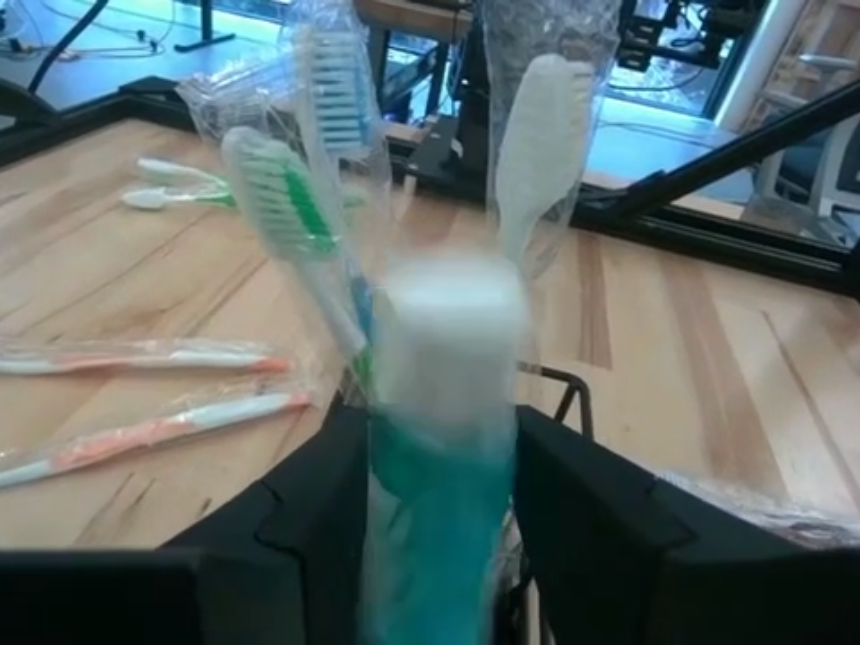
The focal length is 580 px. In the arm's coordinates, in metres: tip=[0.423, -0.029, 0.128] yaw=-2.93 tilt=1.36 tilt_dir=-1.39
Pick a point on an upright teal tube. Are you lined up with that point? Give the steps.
Upright teal tube: at (438, 470)
Where the gripper would land if lowered straight down: (444, 428)
Gap right in the picture: about -0.003 m
Gap up in the picture: about -0.014 m
Picture right, in the arm's axes = (cos(yaw), sin(yaw)) = (cos(-2.93), sin(-2.93)) = (-0.978, -0.210)
Picture up, in the arm's axes = (-sin(yaw), cos(yaw)) = (0.210, -0.978)
Move = gap right * picture right + gap up * picture up = -0.003 * (-0.978, -0.210) + (-0.014) * (0.210, -0.978) = (0.000, 0.014) m
New position = tip + move = (0.423, -0.029) + (0.000, 0.014) = (0.423, -0.015) m
Length of the move = sqrt(0.000^2 + 0.014^2) = 0.014 m
Lined up (within 0.02 m)? 0.014 < 0.02, so yes
